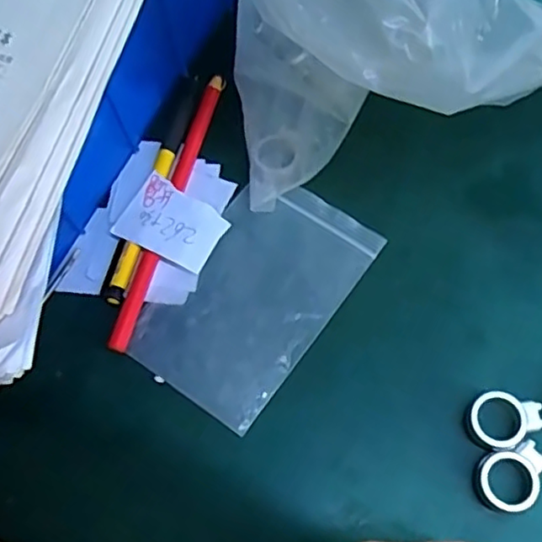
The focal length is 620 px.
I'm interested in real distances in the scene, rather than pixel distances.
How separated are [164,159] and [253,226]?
0.062 meters

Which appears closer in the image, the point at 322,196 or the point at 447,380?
the point at 447,380

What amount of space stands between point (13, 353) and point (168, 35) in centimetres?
19.6

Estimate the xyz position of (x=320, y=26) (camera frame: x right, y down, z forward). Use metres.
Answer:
(0.018, -0.090, 0.235)

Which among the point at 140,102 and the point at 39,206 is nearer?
the point at 39,206

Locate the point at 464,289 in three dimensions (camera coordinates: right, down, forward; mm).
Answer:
(99, 10, 315)

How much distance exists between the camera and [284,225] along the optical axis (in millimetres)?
333

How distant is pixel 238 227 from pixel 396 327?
3.85 inches

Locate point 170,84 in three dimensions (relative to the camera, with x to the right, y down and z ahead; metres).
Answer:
(-0.056, -0.105, 0.361)

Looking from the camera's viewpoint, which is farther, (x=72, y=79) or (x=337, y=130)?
(x=337, y=130)

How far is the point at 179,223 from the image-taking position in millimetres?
328

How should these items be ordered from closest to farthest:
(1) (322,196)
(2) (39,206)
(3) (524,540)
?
(2) (39,206)
(3) (524,540)
(1) (322,196)

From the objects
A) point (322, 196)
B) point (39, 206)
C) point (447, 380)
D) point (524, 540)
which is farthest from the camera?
point (322, 196)

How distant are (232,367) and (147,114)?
150mm

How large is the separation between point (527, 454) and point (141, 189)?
0.232 m

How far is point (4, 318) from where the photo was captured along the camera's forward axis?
21.4 cm

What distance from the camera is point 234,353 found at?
30.5cm

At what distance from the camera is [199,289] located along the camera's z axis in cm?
32.1

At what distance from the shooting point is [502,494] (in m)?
0.266

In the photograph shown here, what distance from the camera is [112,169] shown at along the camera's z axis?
344mm

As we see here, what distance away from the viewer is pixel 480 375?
0.295 m

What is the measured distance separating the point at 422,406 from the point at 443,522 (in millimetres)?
52

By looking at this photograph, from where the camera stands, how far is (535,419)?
278 mm
